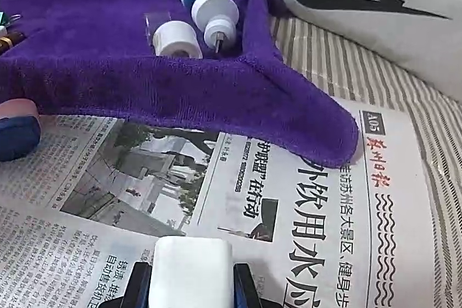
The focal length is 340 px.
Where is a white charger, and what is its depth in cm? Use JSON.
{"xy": [191, 271], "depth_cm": 10.4}
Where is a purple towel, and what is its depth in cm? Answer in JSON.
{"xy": [97, 60], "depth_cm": 16.4}
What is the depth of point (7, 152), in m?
0.166
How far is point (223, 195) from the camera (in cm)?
15.4
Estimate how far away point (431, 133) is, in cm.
18.8
